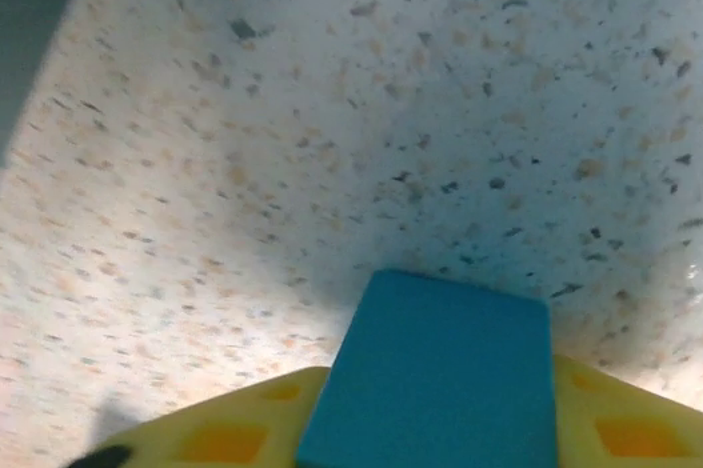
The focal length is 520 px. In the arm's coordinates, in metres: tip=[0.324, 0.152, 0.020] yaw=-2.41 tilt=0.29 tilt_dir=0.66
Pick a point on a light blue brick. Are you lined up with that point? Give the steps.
Light blue brick: pixel (436, 383)
Where the gripper would land: (441, 349)
Error right in the picture ≈ 0.006 m
Error up in the picture ≈ 0.015 m, ignoring height (the point only appears below the landing spot because of the viewpoint)
Picture right, in the arm's axes = (cos(yaw), sin(yaw)) = (cos(-2.41), sin(-2.41)) = (-0.744, -0.668)
Picture up, in the arm's axes = (-sin(yaw), cos(yaw)) = (0.668, -0.744)
Move = error right × picture right + error up × picture up = 0.006 × (-0.744, -0.668) + 0.015 × (0.668, -0.744) = (0.006, -0.015) m
Target = tip + move = (0.324, 0.152) + (0.006, -0.015) = (0.330, 0.137) m
Length of the move = √(0.006² + (-0.015)²) = 0.016 m
Lined up (within 0.02 m)? 0.016 < 0.02, so yes
